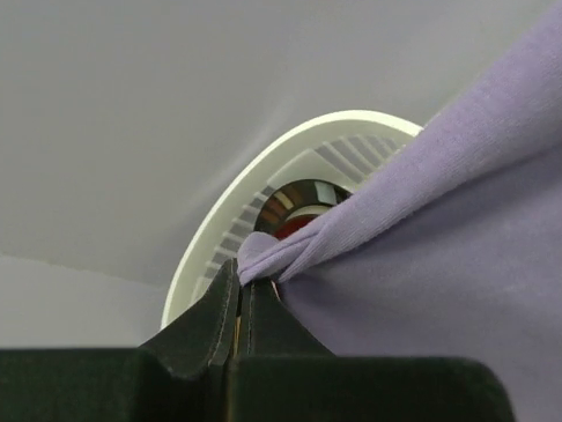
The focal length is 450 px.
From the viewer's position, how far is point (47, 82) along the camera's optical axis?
1.232 ft

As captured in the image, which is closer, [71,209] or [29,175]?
[29,175]

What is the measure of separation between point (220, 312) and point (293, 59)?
0.389 meters

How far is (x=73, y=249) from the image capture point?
1.727 feet

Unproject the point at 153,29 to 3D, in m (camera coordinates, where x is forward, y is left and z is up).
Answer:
(0.375, 0.107, 0.152)

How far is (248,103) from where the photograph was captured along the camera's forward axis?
46.8 centimetres

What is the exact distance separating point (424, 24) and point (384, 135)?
0.452 feet

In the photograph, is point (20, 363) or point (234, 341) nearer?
point (20, 363)

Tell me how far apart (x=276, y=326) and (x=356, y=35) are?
42.0 cm

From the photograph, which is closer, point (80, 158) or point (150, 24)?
point (150, 24)

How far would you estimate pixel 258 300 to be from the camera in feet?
0.352

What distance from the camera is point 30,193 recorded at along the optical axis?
0.449 metres

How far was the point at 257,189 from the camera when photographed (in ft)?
1.797

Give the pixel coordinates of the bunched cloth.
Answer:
[448, 198]

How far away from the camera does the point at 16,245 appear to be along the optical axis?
1.606 ft

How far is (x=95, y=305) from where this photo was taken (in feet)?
1.753

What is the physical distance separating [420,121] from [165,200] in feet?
1.095

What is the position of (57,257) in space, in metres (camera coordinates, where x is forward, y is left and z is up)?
(0.525, 0.265, -0.055)
